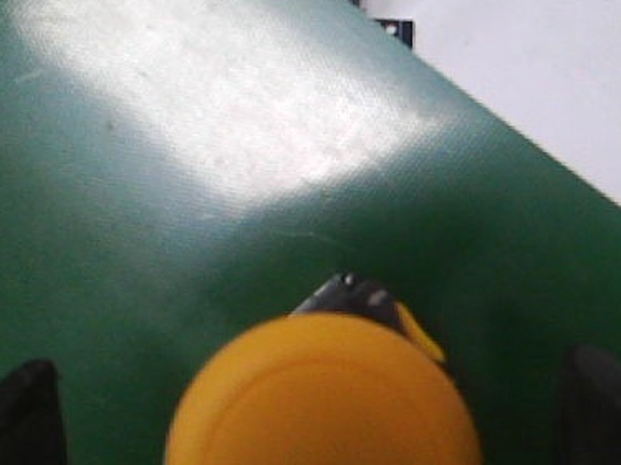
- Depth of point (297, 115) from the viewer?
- 172 mm
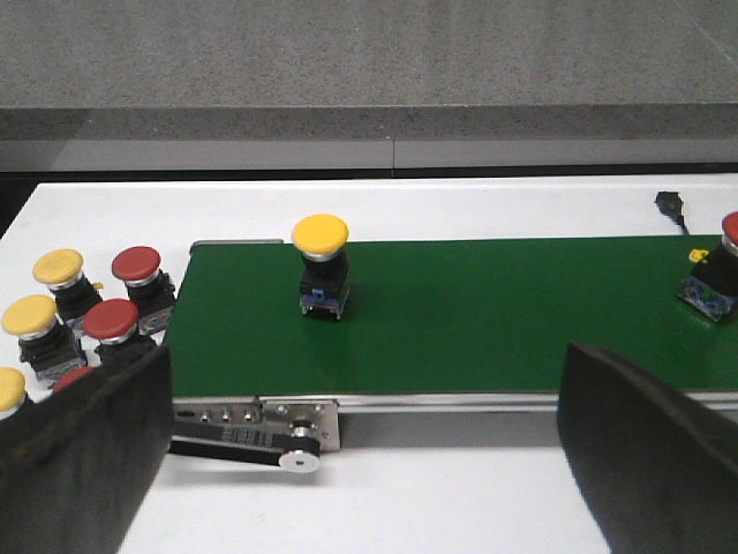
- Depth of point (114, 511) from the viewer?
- 80 mm
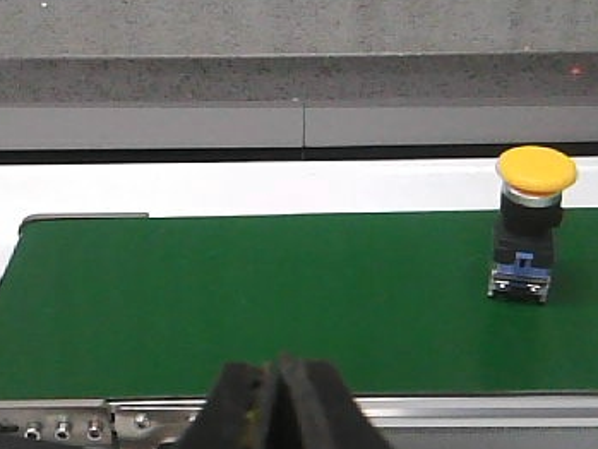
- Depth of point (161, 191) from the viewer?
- 671 mm
